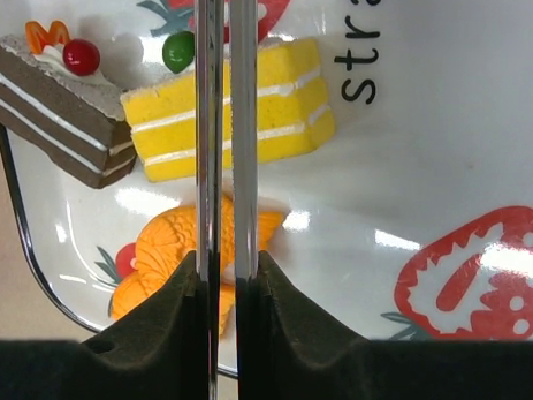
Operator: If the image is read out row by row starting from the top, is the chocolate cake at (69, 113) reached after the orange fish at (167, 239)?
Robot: No
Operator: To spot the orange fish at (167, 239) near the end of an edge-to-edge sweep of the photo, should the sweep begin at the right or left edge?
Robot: Right
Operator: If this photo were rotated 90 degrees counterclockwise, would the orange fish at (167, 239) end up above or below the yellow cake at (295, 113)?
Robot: Below
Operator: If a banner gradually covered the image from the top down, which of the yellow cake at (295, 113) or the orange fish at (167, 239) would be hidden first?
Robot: The yellow cake
